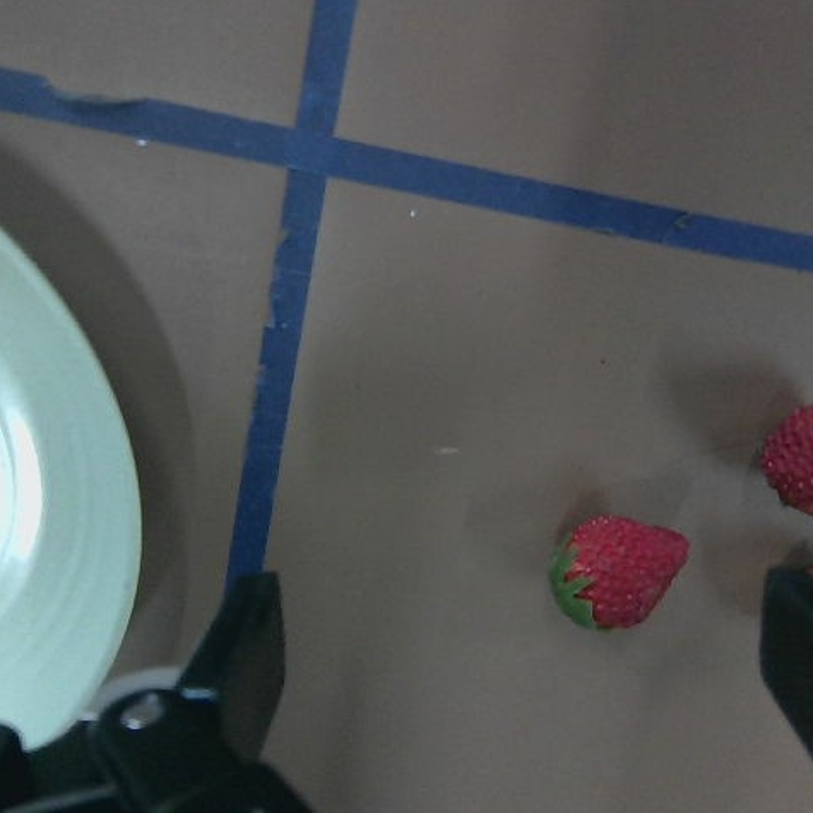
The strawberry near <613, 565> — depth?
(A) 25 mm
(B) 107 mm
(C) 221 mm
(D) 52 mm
(C) 221 mm
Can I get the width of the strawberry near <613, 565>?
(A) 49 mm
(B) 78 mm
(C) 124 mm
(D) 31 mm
(D) 31 mm
